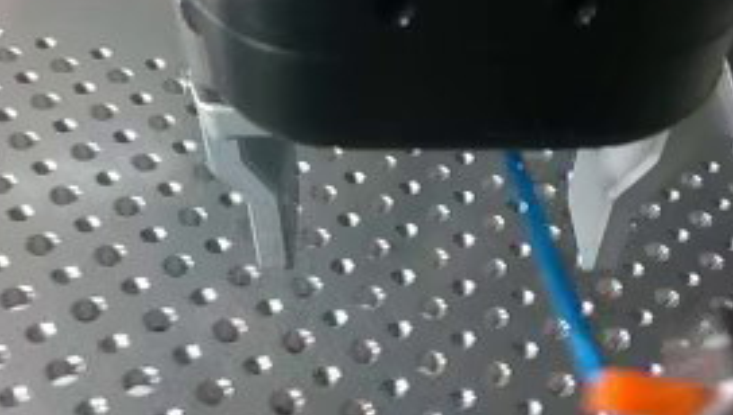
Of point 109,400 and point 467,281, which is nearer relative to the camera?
point 109,400

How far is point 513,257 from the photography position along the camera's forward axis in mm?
275

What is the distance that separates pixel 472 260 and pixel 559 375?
0.154 ft

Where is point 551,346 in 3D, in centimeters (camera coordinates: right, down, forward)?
(5.7, 4.3, 25.4)

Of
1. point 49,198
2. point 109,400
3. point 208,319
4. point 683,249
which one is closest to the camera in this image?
point 109,400

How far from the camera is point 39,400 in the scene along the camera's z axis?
0.216 metres

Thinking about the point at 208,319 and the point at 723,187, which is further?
the point at 723,187

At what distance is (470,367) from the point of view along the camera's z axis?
0.243m

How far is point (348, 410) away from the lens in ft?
0.752

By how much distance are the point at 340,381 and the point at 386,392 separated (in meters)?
0.013

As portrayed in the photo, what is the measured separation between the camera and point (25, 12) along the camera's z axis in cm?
31.5

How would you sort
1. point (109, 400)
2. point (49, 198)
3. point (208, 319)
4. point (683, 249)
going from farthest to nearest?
point (683, 249) → point (49, 198) → point (208, 319) → point (109, 400)

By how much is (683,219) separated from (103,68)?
22.0 cm

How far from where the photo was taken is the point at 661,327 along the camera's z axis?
26.5 cm

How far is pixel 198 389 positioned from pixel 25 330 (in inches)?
2.00

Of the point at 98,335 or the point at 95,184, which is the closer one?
the point at 98,335

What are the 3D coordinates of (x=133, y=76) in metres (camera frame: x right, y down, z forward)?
(-0.085, -0.048, 0.302)

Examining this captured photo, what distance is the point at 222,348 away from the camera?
0.234 metres

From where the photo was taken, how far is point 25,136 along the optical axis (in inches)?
10.89

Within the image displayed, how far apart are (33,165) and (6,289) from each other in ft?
0.160

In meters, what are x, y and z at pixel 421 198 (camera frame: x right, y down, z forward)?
(0.019, -0.003, 0.286)

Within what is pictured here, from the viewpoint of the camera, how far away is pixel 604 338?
0.852ft

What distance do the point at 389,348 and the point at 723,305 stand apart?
118 millimetres
